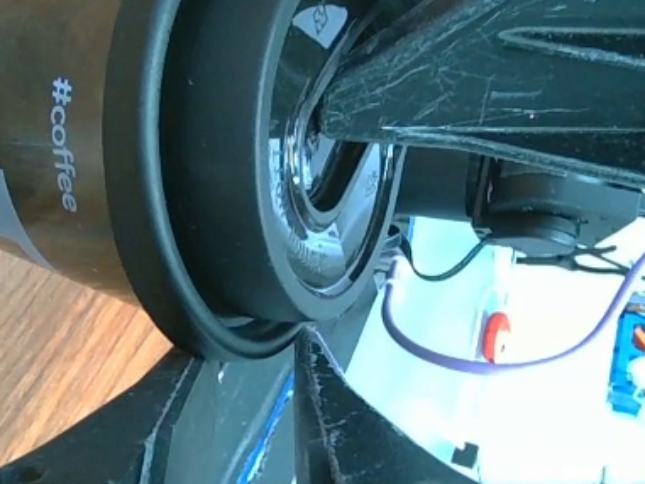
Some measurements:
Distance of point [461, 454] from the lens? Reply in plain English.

From the look of it, point [461, 454] is 78 cm from the camera.

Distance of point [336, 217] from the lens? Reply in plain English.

From the look of it, point [336, 217] is 15 cm from the camera.

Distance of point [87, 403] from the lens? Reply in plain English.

From the look of it, point [87, 403] is 22 cm from the camera.

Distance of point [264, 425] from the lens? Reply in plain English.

From the look of it, point [264, 425] is 34 cm from the camera.

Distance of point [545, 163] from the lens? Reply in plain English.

From the look of it, point [545, 163] is 13 cm from the camera.

